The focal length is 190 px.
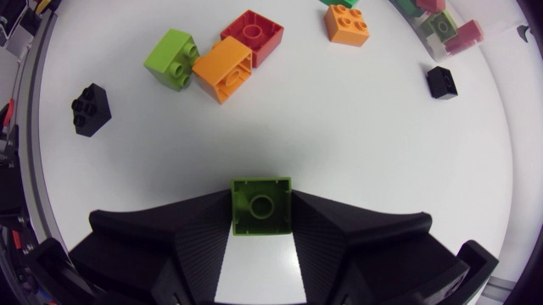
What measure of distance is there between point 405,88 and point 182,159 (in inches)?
7.93

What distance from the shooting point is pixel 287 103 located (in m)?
0.131

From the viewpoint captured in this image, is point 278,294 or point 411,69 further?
point 411,69

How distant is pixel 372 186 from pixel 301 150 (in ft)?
0.210

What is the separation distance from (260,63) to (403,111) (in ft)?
0.429

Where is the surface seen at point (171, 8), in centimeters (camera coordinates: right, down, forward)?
(-9.0, -13.3, 13.9)

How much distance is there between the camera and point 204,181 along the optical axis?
0.120 meters

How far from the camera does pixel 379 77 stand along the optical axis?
0.141 meters

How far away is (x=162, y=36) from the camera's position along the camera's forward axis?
0.134 metres

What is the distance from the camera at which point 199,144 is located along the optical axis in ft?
0.405

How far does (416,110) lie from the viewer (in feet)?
0.460

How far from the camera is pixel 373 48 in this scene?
14.6cm

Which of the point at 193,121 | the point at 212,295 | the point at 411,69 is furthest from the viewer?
the point at 411,69

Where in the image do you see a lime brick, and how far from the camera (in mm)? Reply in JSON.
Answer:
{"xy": [260, 206], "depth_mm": 97}

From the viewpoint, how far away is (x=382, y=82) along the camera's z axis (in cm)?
14.1

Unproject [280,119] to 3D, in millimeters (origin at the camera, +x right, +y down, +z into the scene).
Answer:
(11, -15, 129)

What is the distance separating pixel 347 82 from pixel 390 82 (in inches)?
1.96

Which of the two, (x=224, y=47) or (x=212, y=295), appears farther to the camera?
(x=224, y=47)
